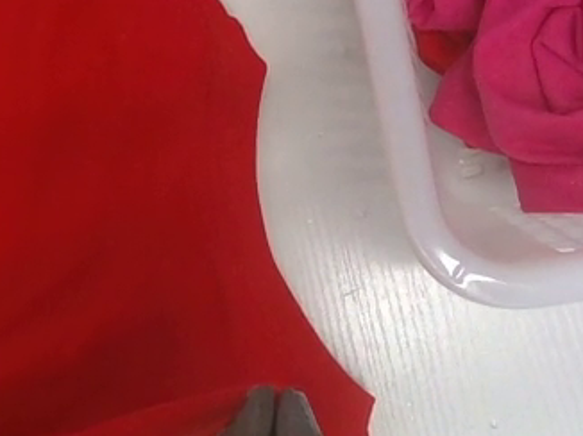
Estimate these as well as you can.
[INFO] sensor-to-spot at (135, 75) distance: 31.8 cm
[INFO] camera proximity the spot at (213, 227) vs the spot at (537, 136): the spot at (537, 136)
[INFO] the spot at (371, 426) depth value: 33.3 cm
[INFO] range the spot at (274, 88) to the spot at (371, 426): 17.3 cm
